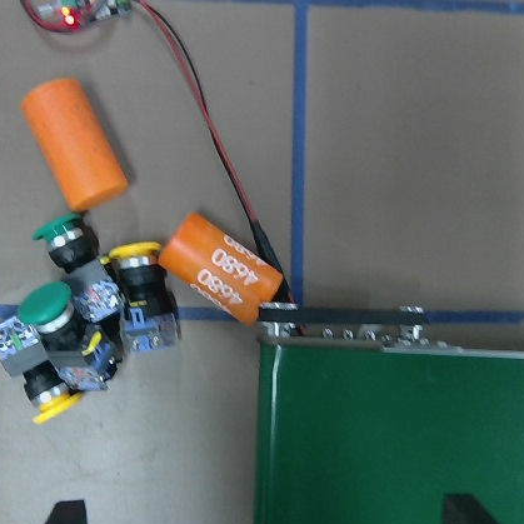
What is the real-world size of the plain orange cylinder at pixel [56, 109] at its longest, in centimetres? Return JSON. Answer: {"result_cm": 8.7}
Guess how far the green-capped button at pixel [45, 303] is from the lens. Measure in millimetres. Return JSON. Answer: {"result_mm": 380}
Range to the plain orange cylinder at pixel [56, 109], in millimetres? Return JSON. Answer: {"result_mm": 392}
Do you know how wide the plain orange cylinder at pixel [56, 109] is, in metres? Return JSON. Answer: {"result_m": 0.043}
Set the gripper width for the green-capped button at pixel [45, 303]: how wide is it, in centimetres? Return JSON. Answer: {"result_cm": 3.7}
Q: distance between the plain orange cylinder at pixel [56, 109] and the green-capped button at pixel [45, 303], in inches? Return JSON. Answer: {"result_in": 5.2}
